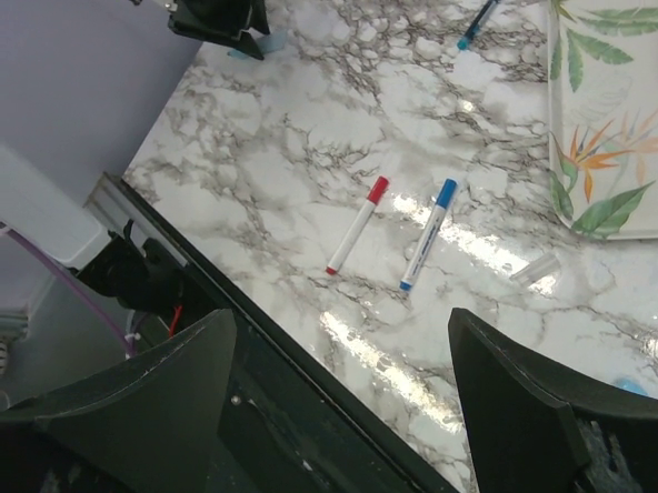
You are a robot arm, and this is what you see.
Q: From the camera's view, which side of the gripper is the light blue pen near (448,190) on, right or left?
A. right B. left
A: A
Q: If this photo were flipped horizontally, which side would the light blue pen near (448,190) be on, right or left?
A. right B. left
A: B
